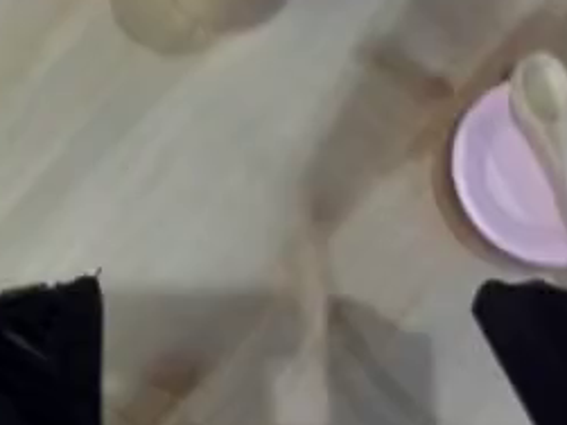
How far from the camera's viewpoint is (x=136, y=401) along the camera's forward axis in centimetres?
32.8

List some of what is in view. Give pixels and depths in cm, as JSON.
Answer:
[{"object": "plate", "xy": [507, 188], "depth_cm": 37.8}]

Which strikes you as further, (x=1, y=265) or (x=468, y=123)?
(x=468, y=123)

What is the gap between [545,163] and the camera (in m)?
0.378

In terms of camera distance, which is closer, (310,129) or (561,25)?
(310,129)

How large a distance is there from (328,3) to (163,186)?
0.367 ft

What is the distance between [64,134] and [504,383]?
0.689ft

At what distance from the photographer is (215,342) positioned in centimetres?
34.0

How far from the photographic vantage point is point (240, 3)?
13.59 inches

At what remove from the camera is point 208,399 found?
0.335 metres

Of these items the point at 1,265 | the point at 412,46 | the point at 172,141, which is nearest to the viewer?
the point at 1,265

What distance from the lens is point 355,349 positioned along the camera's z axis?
1.157ft

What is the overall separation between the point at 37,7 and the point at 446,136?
0.187m

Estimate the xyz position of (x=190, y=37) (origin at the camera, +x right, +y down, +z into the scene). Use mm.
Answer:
(-41, -77, 365)

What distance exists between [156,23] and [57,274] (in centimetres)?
11.9

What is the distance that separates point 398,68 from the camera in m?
0.383

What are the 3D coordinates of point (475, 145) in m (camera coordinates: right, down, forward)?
(0.078, -0.028, 0.374)

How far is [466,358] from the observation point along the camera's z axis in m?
0.362
